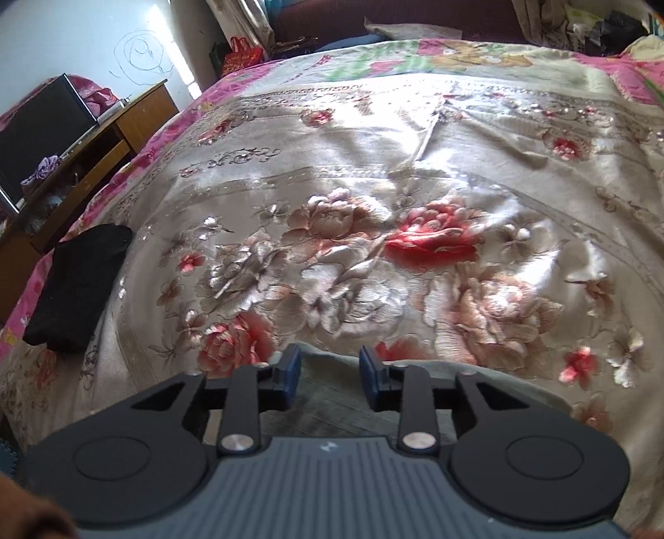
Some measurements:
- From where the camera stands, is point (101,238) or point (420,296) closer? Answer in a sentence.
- Point (101,238) and point (420,296) differ in depth, and the closer of them is point (420,296).
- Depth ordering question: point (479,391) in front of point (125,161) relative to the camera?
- yes
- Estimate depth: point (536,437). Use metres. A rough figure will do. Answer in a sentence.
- The range from the camera to point (536,437) is 0.05 metres.
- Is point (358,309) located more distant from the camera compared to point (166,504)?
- yes
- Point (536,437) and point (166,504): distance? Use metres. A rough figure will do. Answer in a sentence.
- From point (536,437) to point (166,504) it is 0.07 metres.
